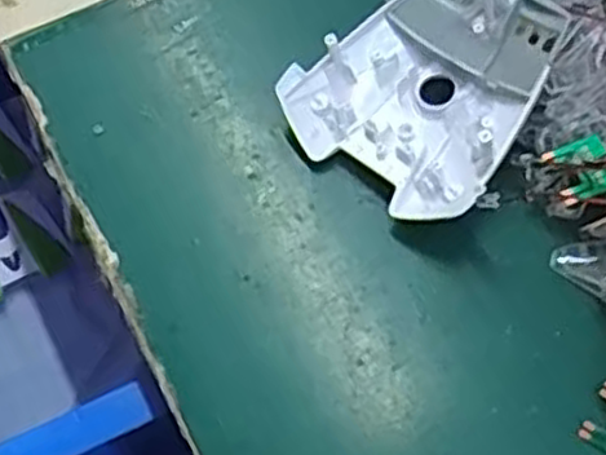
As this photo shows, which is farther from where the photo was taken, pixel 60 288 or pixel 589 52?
pixel 60 288

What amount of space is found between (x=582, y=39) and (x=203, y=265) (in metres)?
0.19

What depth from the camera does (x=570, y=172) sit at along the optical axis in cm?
36.6

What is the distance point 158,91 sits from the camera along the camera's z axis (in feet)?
1.36

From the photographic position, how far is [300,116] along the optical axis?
395mm

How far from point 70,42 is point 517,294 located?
9.40 inches

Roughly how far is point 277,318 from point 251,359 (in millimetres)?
20

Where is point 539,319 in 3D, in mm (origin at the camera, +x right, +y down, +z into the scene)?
(97, 38, 364)

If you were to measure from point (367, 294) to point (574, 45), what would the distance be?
13.7 centimetres

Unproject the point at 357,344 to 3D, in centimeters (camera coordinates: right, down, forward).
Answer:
(2.2, 4.7, 36.3)

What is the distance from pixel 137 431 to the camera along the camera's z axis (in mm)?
406

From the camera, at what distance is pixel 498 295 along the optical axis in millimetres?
371

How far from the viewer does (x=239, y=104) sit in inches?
16.19

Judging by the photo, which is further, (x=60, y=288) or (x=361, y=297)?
(x=60, y=288)

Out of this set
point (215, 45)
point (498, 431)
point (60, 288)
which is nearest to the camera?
point (498, 431)

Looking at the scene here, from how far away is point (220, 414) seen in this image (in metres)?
0.35

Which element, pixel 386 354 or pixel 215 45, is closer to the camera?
pixel 386 354

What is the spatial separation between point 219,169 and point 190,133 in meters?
0.02

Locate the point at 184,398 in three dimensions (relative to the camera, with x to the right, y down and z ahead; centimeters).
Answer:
(-4.7, 6.8, 35.6)

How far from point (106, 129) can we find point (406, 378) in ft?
0.57

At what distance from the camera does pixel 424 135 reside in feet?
1.28

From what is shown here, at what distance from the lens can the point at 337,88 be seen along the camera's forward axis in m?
0.40

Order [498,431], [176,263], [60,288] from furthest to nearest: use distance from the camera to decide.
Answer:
[60,288]
[176,263]
[498,431]
